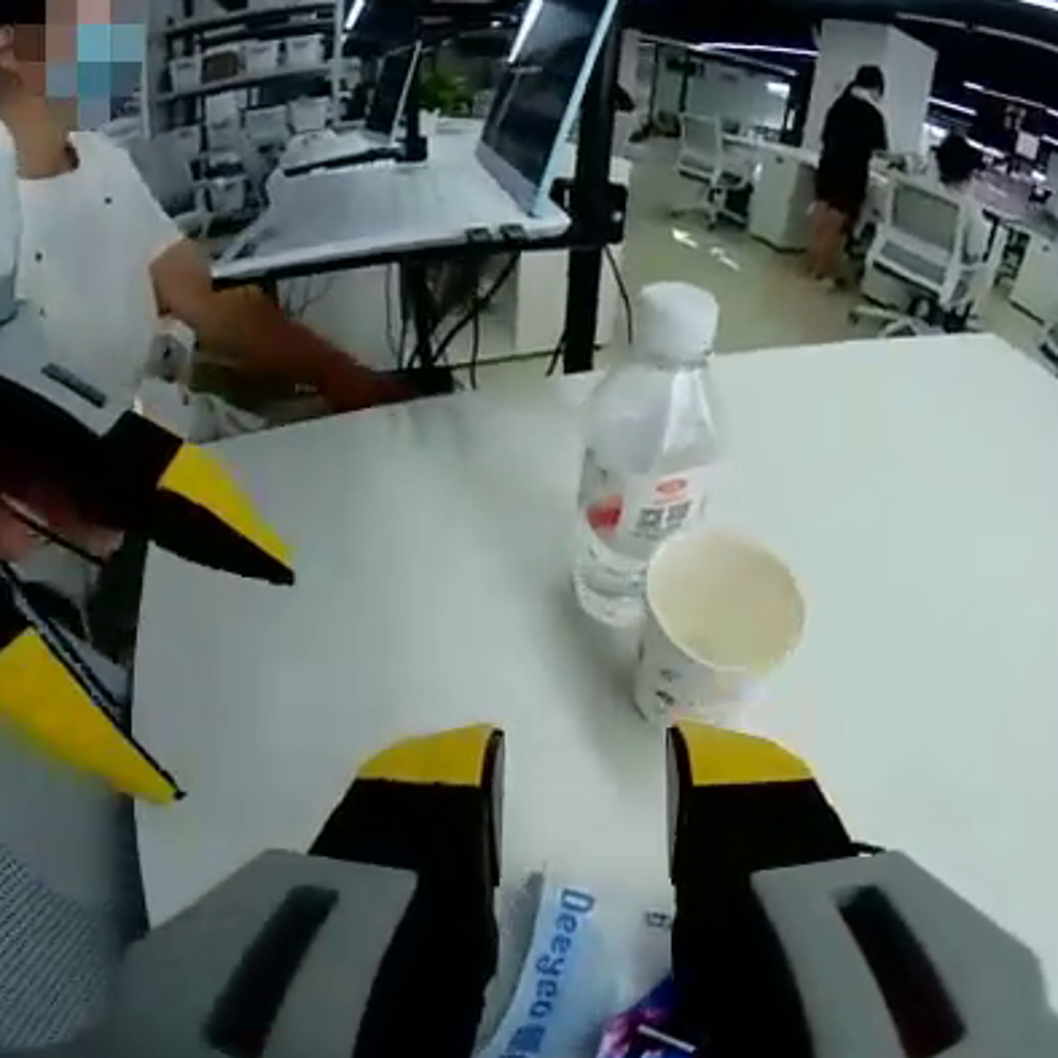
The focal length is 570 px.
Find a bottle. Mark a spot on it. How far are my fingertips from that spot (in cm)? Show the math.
Where the fingertips would meet: at (614, 708), depth ≈ 12.8 cm
Bottle: at (653, 425), depth ≈ 22.0 cm
Forward = object depth - fingertip depth = 22.0 - 12.8 = 9.2 cm
Right of the fingertips ≈ 2.3 cm
Down from the fingertips ≈ -7.5 cm
Total distance = sqrt(forward^2 + right^2 + down^2) = sqrt(9.2^2 + 2.3^2 + (-7.5)^2) = 12.1 cm
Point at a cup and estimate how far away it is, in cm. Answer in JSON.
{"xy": [723, 605], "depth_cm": 24.2}
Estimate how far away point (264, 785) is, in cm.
20.4
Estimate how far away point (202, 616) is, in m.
0.27
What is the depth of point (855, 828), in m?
0.20
